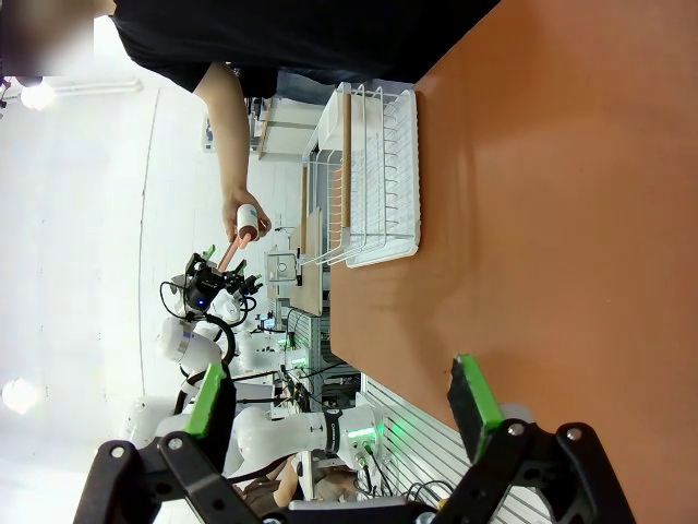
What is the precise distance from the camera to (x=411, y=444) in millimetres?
806

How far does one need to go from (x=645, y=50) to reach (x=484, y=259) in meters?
0.349

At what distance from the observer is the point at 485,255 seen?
1.726 ft

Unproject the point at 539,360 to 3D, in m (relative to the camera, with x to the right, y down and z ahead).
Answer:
(0.218, 0.105, 0.411)

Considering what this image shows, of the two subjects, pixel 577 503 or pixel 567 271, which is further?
pixel 567 271

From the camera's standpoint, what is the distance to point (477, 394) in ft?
0.378

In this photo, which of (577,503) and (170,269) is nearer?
(577,503)

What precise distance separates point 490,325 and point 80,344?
3371mm

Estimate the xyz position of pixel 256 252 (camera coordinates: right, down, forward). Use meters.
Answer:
(-0.787, -0.144, 3.284)

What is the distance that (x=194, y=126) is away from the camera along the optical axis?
314.3cm

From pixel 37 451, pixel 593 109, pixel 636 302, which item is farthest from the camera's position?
pixel 37 451

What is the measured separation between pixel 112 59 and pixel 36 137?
3.363 ft

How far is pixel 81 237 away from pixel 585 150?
11.562 feet

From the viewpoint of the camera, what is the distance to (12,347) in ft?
8.322

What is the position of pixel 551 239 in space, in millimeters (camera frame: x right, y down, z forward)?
(224, -33, 399)

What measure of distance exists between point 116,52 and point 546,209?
3661 millimetres

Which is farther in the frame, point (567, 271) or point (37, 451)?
point (37, 451)

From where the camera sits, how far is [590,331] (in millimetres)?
338

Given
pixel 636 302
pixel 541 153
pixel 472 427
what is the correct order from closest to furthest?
pixel 472 427 < pixel 636 302 < pixel 541 153

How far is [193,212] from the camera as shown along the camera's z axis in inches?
122.38

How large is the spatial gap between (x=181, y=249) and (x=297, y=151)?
1295mm

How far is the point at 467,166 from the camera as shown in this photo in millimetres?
572

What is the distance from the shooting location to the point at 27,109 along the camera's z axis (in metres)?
2.655
